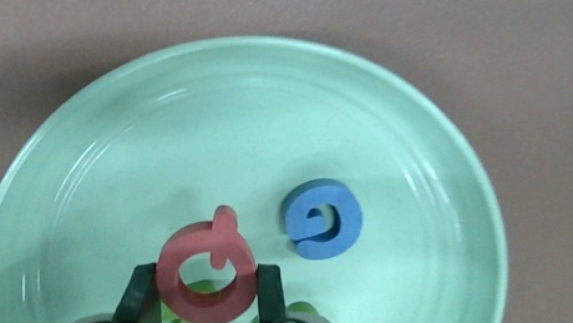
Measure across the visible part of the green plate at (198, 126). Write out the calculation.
Real span: about 17.7 cm
Edges: (2, 180), (501, 221)
Span in pixels = sqrt((501 - 2)^2 + (221 - 180)^2) = 501 px
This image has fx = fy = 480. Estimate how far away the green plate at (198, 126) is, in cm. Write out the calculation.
Distance = focal length * real span / span in pixels = 480 * 17.7 / 501 = 17.0 cm
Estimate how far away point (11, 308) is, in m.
0.181
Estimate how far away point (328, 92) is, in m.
0.183
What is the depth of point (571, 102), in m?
0.197
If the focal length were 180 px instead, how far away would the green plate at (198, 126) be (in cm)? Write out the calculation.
Distance = focal length * real span / span in pixels = 180 * 17.7 / 501 = 6.4 cm
